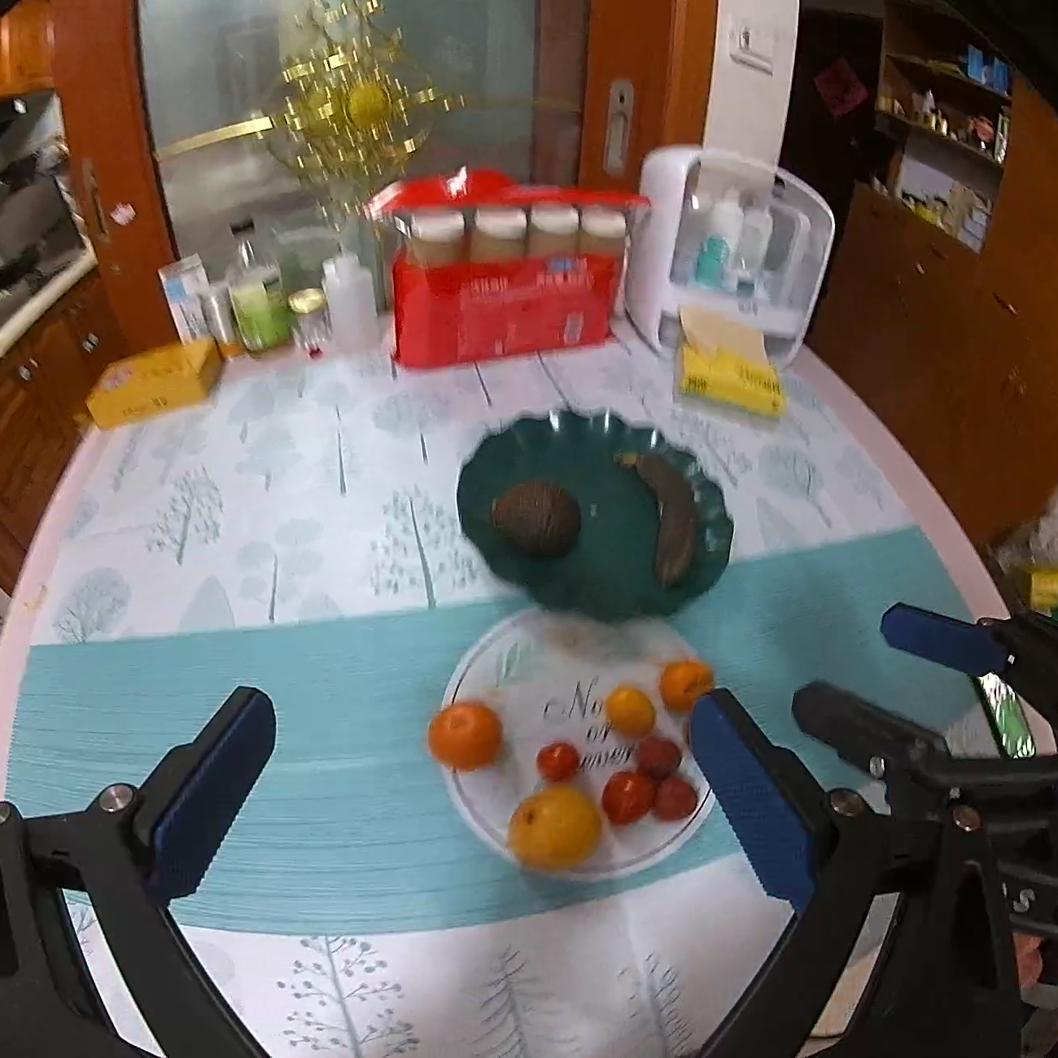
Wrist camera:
(1) If a claw at its widest opening fit the large orange @ (463, 740) with no room to spare, could it pick up the dark green wavy plate @ (603, 578)?
Solution: no
(2) With the dark green wavy plate @ (603, 578) in the right hand and the large orange @ (463, 740) in the left, each pinched across its width, which hand has the larger gap between its fingers, right arm or left arm?
Solution: right arm
